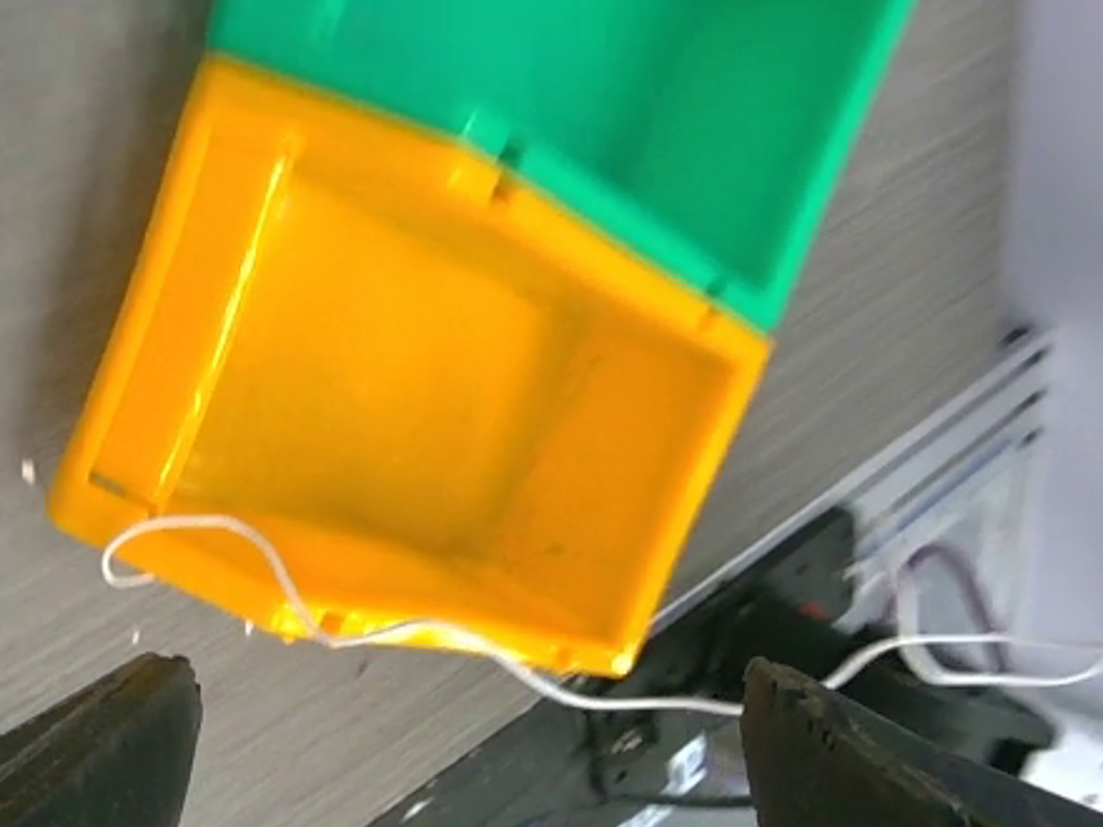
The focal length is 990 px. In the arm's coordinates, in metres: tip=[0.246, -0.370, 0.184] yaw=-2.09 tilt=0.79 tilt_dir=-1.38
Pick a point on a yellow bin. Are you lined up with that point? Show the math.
Yellow bin: at (382, 359)
Spot straight below the gripper: (155, 477)
Error right in the image ≈ 0.092 m
Error up in the image ≈ 0.011 m
Image right, in the arm's axes = (cos(yaw), sin(yaw)) = (cos(-2.09), sin(-2.09)) = (-0.496, -0.868)
Image up, in the arm's axes = (-sin(yaw), cos(yaw)) = (0.868, -0.496)
Move = error right * image right + error up * image up = 0.092 * (-0.496, -0.868) + 0.011 * (0.868, -0.496) = (-0.036, -0.085) m
New position = tip + move = (0.246, -0.370) + (-0.036, -0.085) = (0.210, -0.455) m
Length of the move = sqrt((-0.036)^2 + (-0.085)^2) = 0.092 m
Lined up (within 0.02 m)? 0.092 >= 0.02, so no
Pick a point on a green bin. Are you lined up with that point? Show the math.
Green bin: at (678, 91)
Spot straight below the gripper: (155, 477)
Error right in the image ≈ 0.210 m
Error up in the image ≈ 0.095 m
Image right, in the arm's axes = (cos(yaw), sin(yaw)) = (cos(-2.09), sin(-2.09)) = (-0.496, -0.868)
Image up, in the arm's axes = (-sin(yaw), cos(yaw)) = (0.868, -0.496)
Move = error right * image right + error up * image up = 0.210 * (-0.496, -0.868) + 0.095 * (0.868, -0.496) = (-0.022, -0.229) m
New position = tip + move = (0.246, -0.370) + (-0.022, -0.229) = (0.224, -0.599) m
Length of the move = sqrt((-0.022)^2 + (-0.229)^2) = 0.230 m
Lined up (within 0.02 m)? 0.230 >= 0.02, so no
